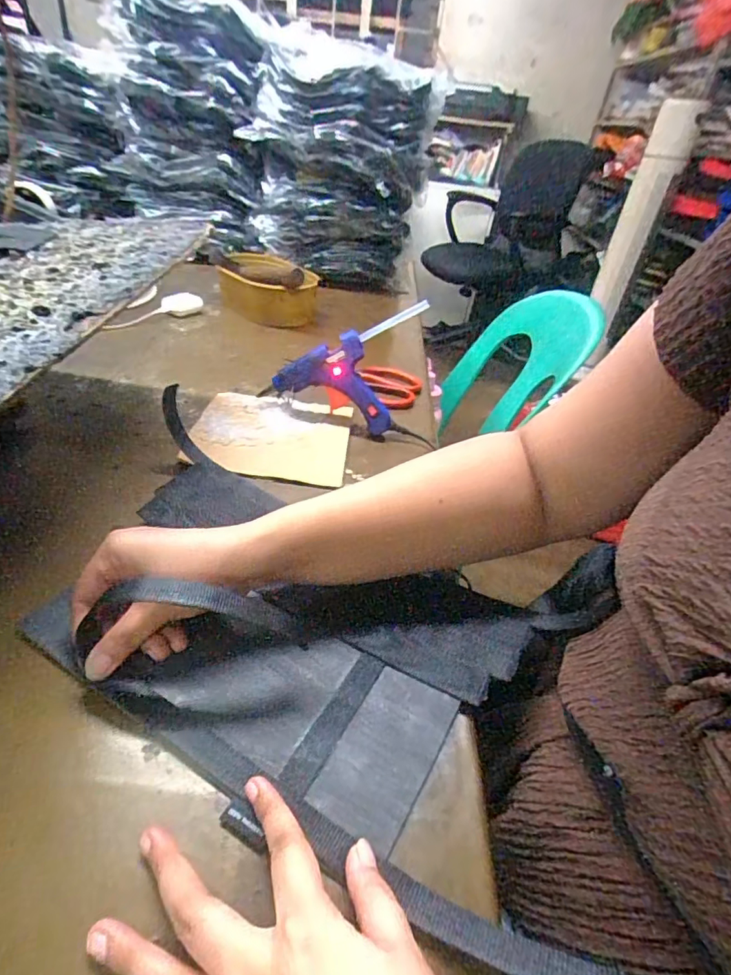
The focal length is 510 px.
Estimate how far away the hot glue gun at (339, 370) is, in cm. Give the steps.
Edges: (420, 301), (382, 439)
Physical size ~ 14.9 cm
Apparent size = sqrt((420 - 382)**2 + (439 - 301)**2) = 143 px
Distance = focal length * physical size / apparent size = 510 * 14.9 / 143 = 53.1 cm
